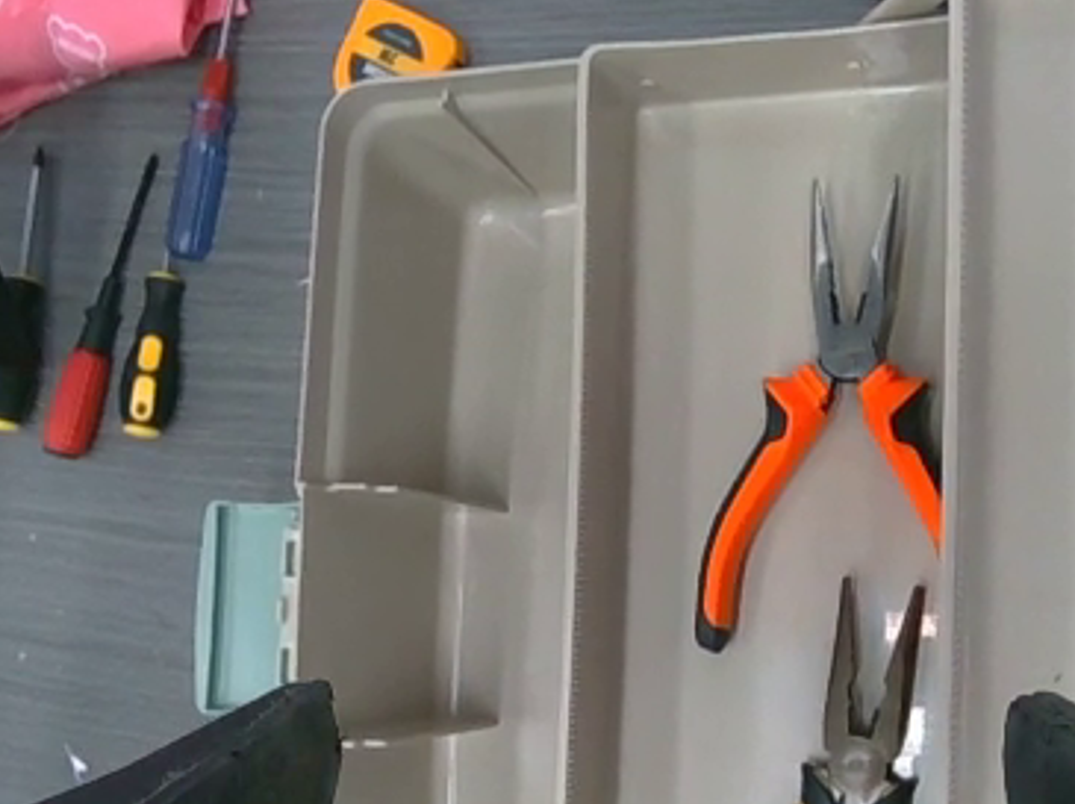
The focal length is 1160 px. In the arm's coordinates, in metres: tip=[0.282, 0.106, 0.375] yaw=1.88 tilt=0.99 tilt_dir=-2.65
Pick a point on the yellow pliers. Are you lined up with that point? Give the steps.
Yellow pliers: at (852, 767)
Where the gripper would land, going straight down: (871, 691)
Error right in the picture: about -0.006 m
Error up in the picture: about -0.024 m
Picture right, in the arm's axes = (cos(yaw), sin(yaw)) = (cos(1.88), sin(1.88)) = (-0.304, 0.953)
Picture up, in the arm's axes = (-sin(yaw), cos(yaw)) = (-0.953, -0.304)
Move = error right * picture right + error up * picture up = -0.006 * (-0.304, 0.953) + (-0.024) * (-0.953, -0.304) = (0.025, 0.002) m
Target = tip + move = (0.282, 0.106) + (0.025, 0.002) = (0.307, 0.108) m
Distance to move = sqrt(0.025^2 + 0.002^2) = 0.025 m
Lined up (within 0.02 m)? 0.025 >= 0.02, so no
